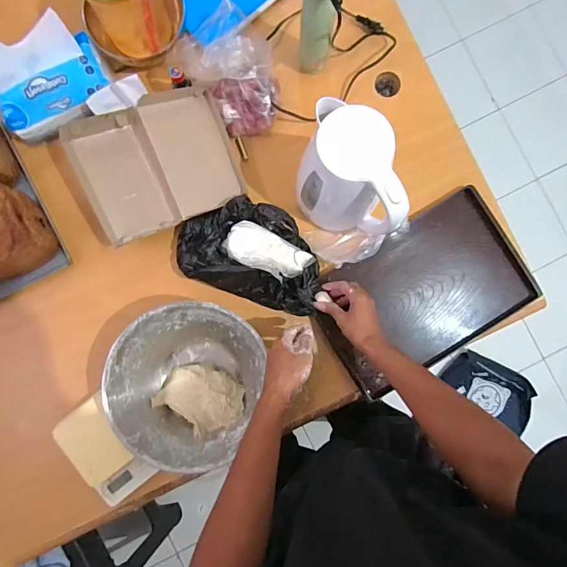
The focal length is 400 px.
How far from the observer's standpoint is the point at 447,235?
0.70 meters

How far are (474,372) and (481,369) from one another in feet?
0.09

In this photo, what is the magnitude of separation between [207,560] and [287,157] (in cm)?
60.1

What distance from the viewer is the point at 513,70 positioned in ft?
4.55

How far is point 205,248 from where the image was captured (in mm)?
697

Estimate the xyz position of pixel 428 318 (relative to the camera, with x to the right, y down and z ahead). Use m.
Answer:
(0.261, 0.064, 0.706)

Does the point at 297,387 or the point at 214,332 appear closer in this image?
the point at 297,387

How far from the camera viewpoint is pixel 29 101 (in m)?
0.65

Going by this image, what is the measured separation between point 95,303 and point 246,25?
55.5 cm

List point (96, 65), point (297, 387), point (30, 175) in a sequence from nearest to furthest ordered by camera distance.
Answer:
point (297, 387)
point (96, 65)
point (30, 175)

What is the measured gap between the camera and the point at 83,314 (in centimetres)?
71.8

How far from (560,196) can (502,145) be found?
26.7 cm

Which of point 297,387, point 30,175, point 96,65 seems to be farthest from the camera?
point 30,175

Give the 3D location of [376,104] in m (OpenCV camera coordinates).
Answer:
(0.172, -0.331, 0.738)

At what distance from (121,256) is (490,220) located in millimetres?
665

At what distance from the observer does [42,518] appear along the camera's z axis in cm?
70.0

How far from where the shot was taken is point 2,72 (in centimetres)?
63.0

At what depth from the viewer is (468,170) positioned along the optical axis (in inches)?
27.61

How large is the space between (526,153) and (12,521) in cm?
174.0

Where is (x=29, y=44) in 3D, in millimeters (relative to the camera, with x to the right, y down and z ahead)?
(-398, -374, 643)

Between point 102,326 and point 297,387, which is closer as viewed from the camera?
point 297,387

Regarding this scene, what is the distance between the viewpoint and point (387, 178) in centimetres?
52.0

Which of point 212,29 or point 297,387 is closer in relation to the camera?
point 297,387
